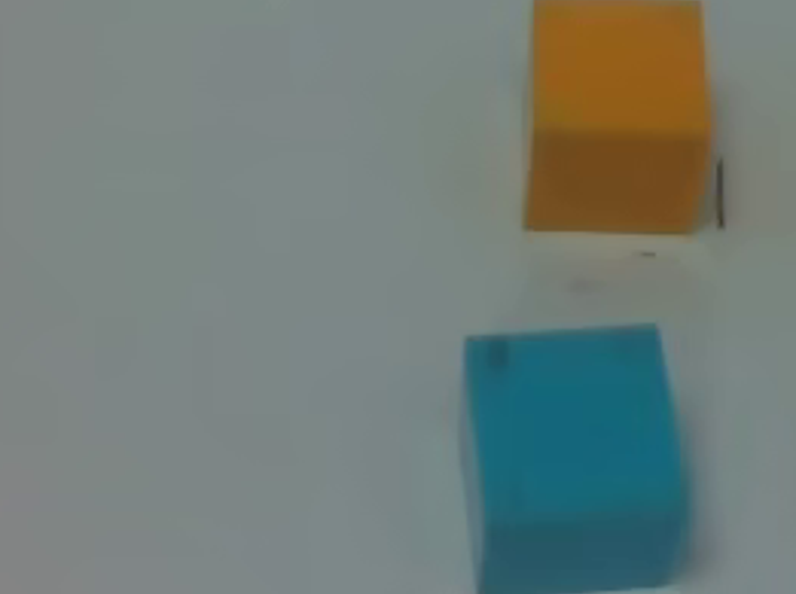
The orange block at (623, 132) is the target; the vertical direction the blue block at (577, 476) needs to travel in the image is up.
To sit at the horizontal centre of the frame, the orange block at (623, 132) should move left.
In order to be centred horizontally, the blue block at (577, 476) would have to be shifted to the left.
